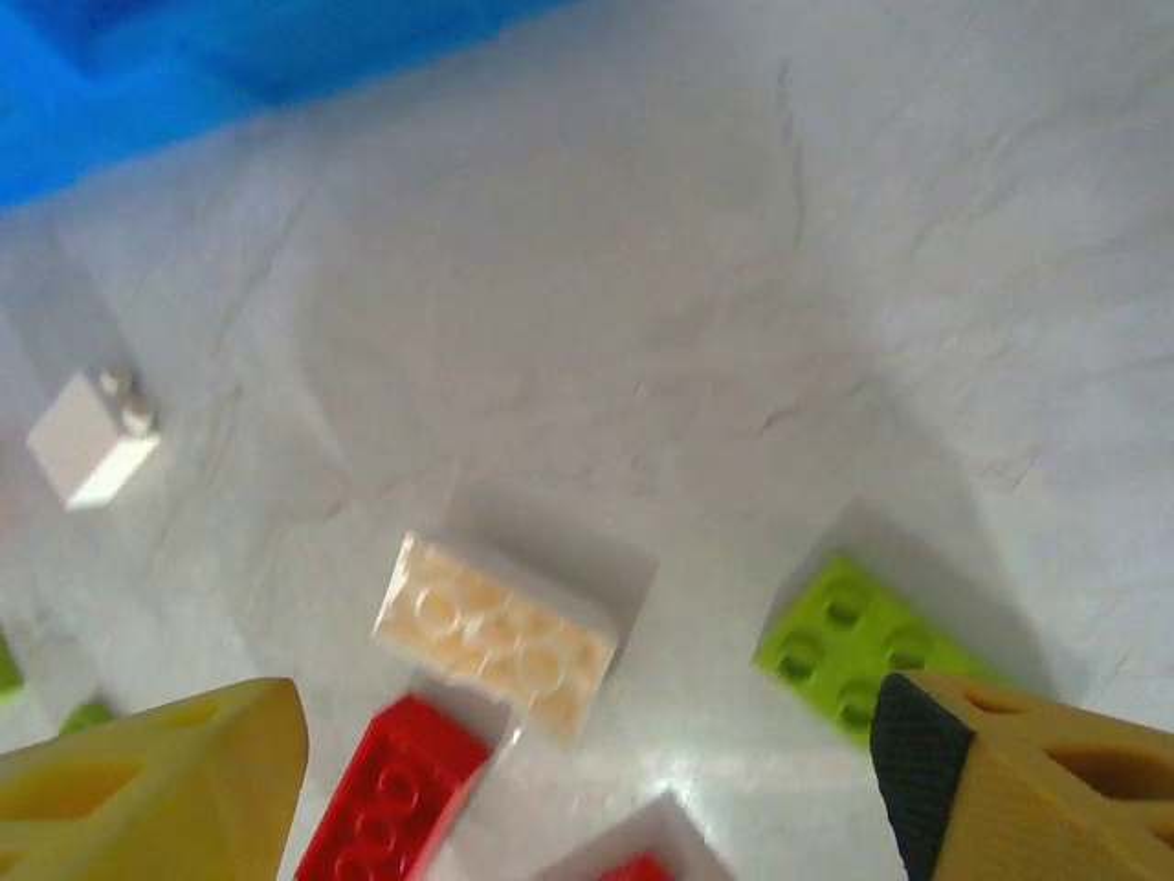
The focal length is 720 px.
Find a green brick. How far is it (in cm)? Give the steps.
Location: (852, 643)
Edges: (831, 723), (918, 612)
Apparent size = sqrt((918 - 831)^2 + (723 - 612)^2) = 141 px
Actual size ≈ 3.2 cm
Depth = focal length * actual size / apparent size = 720 * 3.2 / 141 = 16.3 cm
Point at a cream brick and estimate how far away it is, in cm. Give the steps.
Location: (496, 630)
Edges: (393, 572), (600, 684)
Apparent size = sqrt((600 - 393)^2 + (684 - 572)^2) = 235 px
Actual size ≈ 6.4 cm
Depth = focal length * actual size / apparent size = 720 * 6.4 / 235 = 19.6 cm
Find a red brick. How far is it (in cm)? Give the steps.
Location: (389, 799)
Edges: (341, 778), (443, 837)
Apparent size = sqrt((443 - 341)^2 + (837 - 778)^2) = 118 px
Actual size ≈ 3.4 cm
Depth = focal length * actual size / apparent size = 720 * 3.4 / 118 = 20.7 cm
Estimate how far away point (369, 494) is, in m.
0.225
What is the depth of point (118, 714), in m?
0.268
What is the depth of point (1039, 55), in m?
0.159
